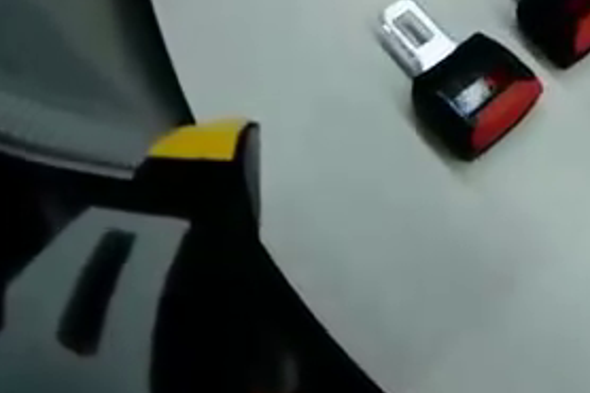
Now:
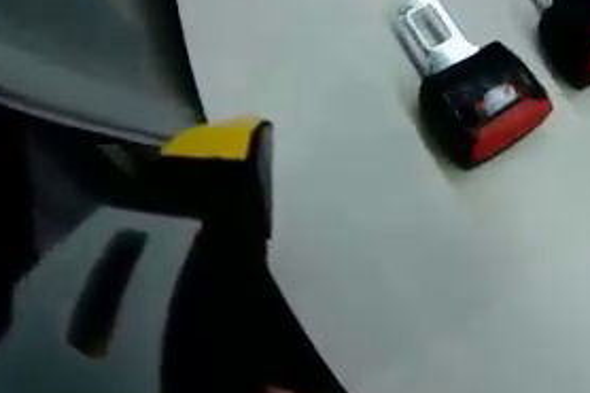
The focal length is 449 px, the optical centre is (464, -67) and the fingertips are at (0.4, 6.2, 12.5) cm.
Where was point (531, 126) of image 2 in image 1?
[525, 109]
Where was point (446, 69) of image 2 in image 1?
[434, 66]
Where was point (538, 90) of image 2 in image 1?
[526, 73]
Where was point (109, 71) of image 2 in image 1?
[108, 111]
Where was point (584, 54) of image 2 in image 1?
[564, 33]
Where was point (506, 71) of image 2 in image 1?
[492, 59]
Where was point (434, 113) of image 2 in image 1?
[428, 110]
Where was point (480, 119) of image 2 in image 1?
[475, 109]
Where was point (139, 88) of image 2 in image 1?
[137, 125]
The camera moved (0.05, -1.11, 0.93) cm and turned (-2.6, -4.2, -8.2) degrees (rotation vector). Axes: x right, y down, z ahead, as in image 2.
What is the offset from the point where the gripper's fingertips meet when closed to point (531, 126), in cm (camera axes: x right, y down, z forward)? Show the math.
Same point in image 1: (525, 109)
Lens distortion: too large to triangulate
Depth: about 19.2 cm
Right of the camera: about 3.1 cm
Down from the camera: about 8.9 cm
Offset = (right, down, depth) - fingertips = (3.1, 8.9, 19.2) - (0.4, 6.2, 12.5) = (2.7, 2.7, 6.7) cm
Between the fingers? no
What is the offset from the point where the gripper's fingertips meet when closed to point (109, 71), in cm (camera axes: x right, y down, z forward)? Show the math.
Same point in image 1: (108, 111)
Lens distortion: significant, but it mostly cancels in the depth
With the camera's turn undone = (108, 111) rotated by (2.6, 4.2, 8.2) degrees = (145, 33)
Shift in y = 33 - 71 = -38 px
Pixels from centre = 33 - (-67) = 100 px
Depth = (focal length * move down - pixels from centre * move ahead) / shift = (449 * (-1.11) - 100 * 0.93) / (-38) = (-498.39 - 93) / (-38) = -591.39 / (-38) = 15.6 cm
Right of the camera: about -16.9 cm
Down from the camera: about 6.6 cm
Offset = (right, down, depth) - fingertips = (-16.9, 6.6, 15.6) - (0.4, 6.2, 12.5) = (-17.3, 0.4, 3.1) cm
Between the fingers? no
